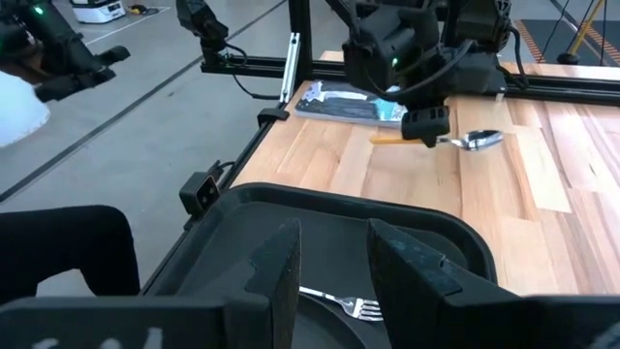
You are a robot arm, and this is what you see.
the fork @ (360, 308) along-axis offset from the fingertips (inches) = 6.4
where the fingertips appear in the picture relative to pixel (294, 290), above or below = above
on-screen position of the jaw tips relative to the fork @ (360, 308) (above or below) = above
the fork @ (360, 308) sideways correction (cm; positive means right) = 4.5
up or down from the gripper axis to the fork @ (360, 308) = down
